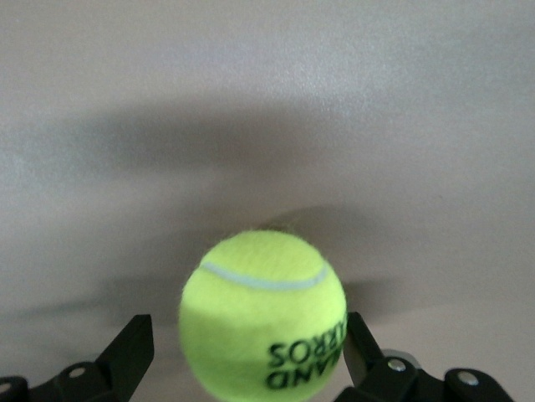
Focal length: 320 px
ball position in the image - (263,314)
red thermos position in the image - not in the image
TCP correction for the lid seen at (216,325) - not in this picture
